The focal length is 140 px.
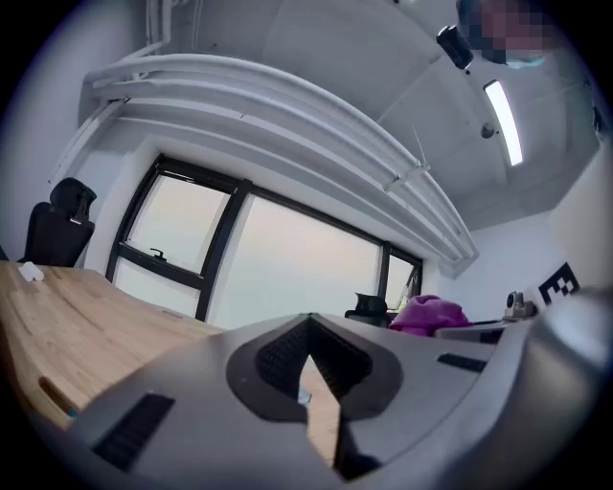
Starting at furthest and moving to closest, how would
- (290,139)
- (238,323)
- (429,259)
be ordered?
(429,259) → (238,323) → (290,139)

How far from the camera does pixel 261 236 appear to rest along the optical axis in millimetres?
1164

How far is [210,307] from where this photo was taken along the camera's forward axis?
897 mm

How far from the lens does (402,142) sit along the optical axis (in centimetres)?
132.7

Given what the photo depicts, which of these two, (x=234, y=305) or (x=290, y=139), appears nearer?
(x=290, y=139)

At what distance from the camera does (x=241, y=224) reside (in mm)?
1110

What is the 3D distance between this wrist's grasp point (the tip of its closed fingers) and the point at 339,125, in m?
0.967

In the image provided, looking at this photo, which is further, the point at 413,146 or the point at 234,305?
the point at 413,146

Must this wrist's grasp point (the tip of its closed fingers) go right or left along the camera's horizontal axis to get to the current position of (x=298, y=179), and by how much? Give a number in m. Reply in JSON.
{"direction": "left", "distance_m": 0.066}

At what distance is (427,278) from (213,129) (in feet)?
9.399

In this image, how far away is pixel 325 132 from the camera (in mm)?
743

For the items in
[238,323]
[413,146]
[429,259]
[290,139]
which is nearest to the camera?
[290,139]

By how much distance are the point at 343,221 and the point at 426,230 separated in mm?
1105

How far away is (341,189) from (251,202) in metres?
0.759

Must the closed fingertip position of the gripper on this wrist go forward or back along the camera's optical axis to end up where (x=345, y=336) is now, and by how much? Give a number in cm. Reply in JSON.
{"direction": "back", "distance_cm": 3.8}

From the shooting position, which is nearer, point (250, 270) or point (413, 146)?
point (250, 270)

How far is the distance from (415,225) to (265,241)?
1.621m

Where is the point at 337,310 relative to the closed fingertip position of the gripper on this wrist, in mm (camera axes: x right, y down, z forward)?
(289, 567, 1184)

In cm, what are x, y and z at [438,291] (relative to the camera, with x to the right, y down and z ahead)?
(171.9, 59.8, 145.3)

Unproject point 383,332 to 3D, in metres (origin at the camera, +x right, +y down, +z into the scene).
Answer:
(0.045, 0.051, 0.071)

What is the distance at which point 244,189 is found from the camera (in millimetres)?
1063

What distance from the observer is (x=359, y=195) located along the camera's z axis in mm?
1197

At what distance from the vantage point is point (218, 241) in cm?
94.1

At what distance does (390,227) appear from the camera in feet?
4.186

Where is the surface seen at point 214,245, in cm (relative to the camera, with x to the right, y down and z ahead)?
(-66.3, -0.2, 93.4)

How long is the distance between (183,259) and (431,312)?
1333 mm

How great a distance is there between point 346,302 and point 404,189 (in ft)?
3.804
